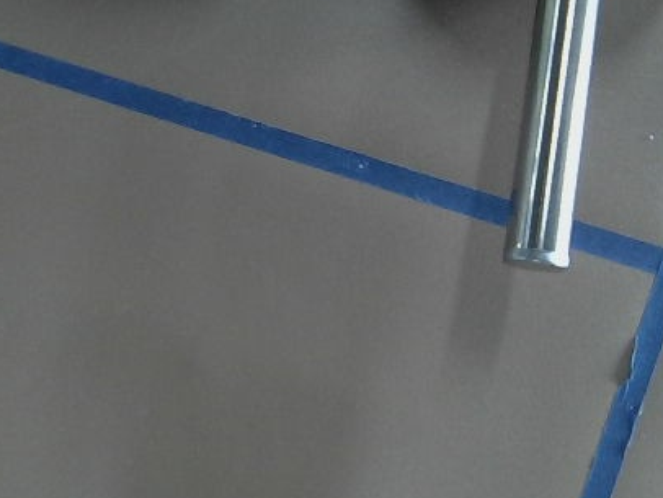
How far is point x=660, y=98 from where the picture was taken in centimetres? That's 27.6 centimeters.
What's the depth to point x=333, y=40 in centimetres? Roughly 28.2 centimeters.
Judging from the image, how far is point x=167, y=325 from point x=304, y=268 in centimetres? My estimate is 5.7 centimeters.
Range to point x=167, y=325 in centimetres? 28.4 centimeters, roughly.
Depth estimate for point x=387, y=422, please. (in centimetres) Roughly 27.9 centimeters from the viewpoint.
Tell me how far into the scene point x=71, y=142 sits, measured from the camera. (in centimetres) The camera is 28.7 centimeters from point x=71, y=142.
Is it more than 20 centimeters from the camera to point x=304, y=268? Yes.
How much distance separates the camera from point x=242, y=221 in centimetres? 28.3 centimeters, roughly.
